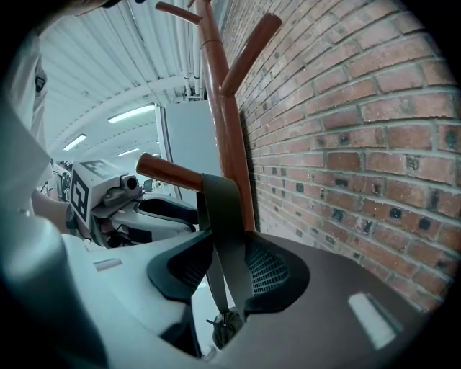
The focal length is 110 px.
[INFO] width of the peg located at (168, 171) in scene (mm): 16
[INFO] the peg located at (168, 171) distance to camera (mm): 81
